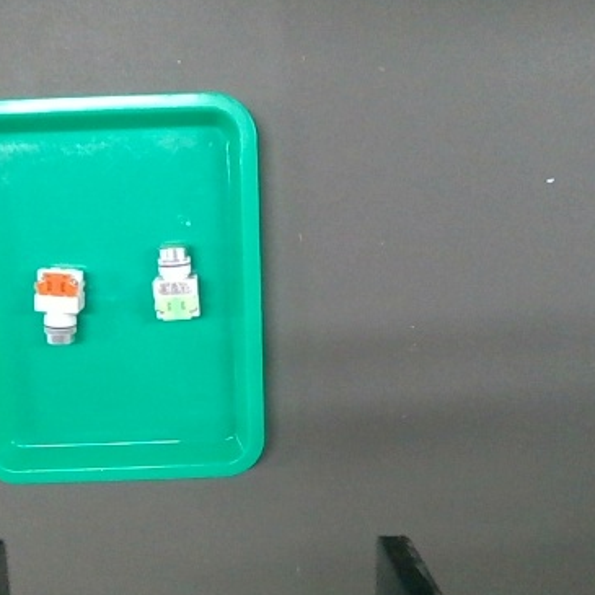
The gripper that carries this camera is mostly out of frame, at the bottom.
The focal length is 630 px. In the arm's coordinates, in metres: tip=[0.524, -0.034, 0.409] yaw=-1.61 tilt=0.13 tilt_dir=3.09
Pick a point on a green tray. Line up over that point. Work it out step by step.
Green tray: at (83, 183)
Spot straight below the gripper: (223, 310)
Offset right in the image ≈ -0.117 m
Offset up in the image ≈ 0.114 m
Image right, in the arm's axes = (cos(yaw), sin(yaw)) = (cos(-1.61), sin(-1.61)) = (-0.039, -0.999)
Image up, in the arm's axes = (-sin(yaw), cos(yaw)) = (0.999, -0.039)
Move = offset right × image right + offset up × image up = -0.117 × (-0.039, -0.999) + 0.114 × (0.999, -0.039) = (0.118, 0.112) m
New position = tip + move = (0.524, -0.034) + (0.118, 0.112) = (0.642, 0.078) m
Length of the move = √(0.118² + 0.112²) = 0.163 m
Already lined up (within 0.02 m)? 0.163 ≥ 0.02, so no
